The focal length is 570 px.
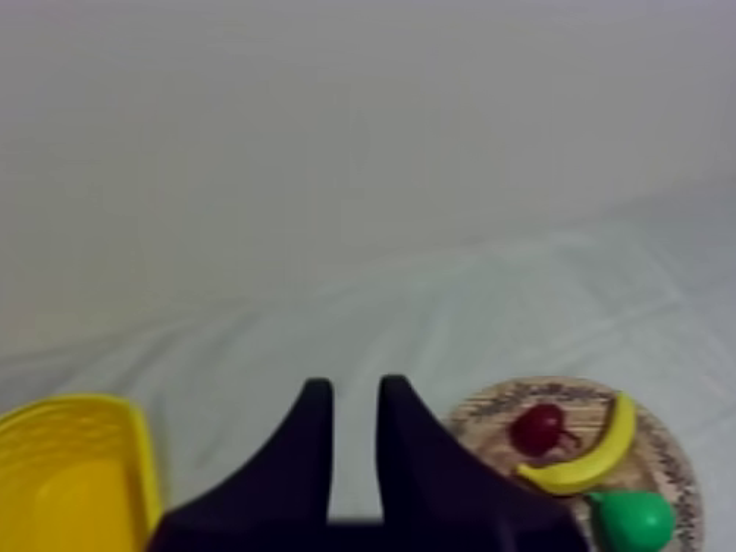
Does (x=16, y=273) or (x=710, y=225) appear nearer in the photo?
(x=16, y=273)

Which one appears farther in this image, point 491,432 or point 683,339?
point 683,339

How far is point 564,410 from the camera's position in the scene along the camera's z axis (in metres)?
0.603

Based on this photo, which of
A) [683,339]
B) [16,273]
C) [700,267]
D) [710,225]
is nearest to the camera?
[16,273]

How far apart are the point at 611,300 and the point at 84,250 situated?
676 millimetres

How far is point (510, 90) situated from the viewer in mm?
649

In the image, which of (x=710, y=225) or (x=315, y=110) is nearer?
(x=315, y=110)

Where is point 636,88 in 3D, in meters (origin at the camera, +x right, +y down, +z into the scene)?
(0.387, -0.267, 0.718)

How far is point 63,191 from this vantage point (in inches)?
20.74

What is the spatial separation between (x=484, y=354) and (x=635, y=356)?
205mm

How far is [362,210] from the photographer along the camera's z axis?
69.0 centimetres

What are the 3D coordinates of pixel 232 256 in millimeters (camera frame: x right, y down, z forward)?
(-160, -24, 663)

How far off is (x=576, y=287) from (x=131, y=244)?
0.577 m

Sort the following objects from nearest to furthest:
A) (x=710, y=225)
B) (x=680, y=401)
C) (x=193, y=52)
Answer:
1. (x=193, y=52)
2. (x=680, y=401)
3. (x=710, y=225)

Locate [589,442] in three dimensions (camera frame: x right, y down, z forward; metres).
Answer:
(0.246, 0.182, 0.574)

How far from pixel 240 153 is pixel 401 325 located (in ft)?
0.935

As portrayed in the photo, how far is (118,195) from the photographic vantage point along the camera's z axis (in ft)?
1.824

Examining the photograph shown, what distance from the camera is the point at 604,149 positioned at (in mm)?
771

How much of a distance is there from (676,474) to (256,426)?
471mm

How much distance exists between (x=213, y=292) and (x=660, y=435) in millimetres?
563

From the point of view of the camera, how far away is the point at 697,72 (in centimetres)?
74.0

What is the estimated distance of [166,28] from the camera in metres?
0.462

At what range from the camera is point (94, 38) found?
44.0 centimetres
